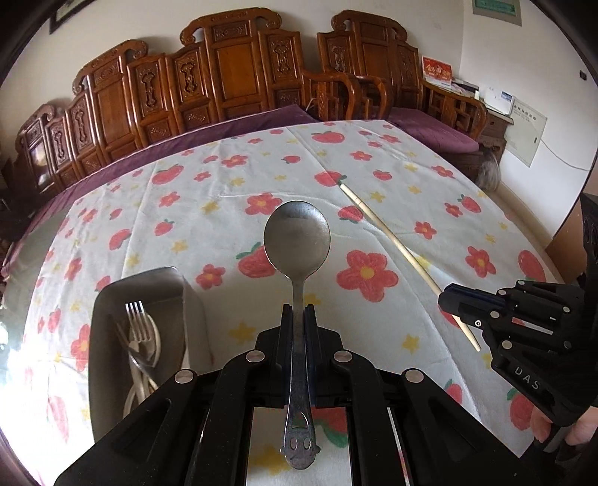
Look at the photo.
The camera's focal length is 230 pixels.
can see the metal spoon	Yes.
estimated 3D distance, the surface at (320, 307) to the chopstick seen at (389, 239)	13.0 centimetres.
the fork depth estimate	18.3 centimetres.
